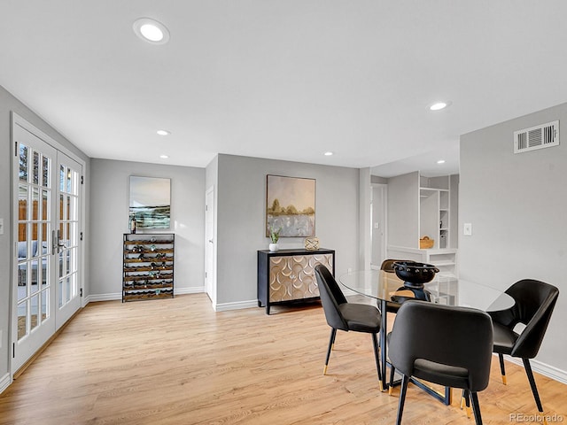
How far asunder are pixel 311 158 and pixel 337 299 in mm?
2359

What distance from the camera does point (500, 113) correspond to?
97.5 inches

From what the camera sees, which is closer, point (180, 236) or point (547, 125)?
point (547, 125)

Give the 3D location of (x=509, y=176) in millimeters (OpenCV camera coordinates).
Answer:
(2141, -339, 2627)

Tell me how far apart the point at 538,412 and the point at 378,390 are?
1.01 m

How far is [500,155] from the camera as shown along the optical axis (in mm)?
2705

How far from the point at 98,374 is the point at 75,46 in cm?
247

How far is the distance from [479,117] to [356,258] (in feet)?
10.00

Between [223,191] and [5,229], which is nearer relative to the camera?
[5,229]

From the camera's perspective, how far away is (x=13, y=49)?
1595 millimetres

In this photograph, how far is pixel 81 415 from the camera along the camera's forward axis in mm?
1854

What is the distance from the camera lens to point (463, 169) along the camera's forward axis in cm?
304

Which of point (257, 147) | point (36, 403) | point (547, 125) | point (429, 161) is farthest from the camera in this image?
point (429, 161)

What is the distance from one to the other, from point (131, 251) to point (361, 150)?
12.8ft

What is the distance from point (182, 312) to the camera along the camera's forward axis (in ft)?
12.9

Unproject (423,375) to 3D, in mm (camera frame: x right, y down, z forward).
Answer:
(774, 907, 1541)

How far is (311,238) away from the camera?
15.0 feet

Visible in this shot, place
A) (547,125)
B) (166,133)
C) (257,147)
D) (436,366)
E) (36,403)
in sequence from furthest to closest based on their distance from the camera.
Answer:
(257,147) → (166,133) → (547,125) → (36,403) → (436,366)

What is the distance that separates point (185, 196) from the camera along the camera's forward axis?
5004 millimetres

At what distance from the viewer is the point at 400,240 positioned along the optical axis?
21.1 ft

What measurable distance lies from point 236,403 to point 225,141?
267 cm

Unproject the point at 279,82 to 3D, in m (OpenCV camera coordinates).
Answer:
(-0.03, -0.92, 1.96)

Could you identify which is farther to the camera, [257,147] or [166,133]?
[257,147]
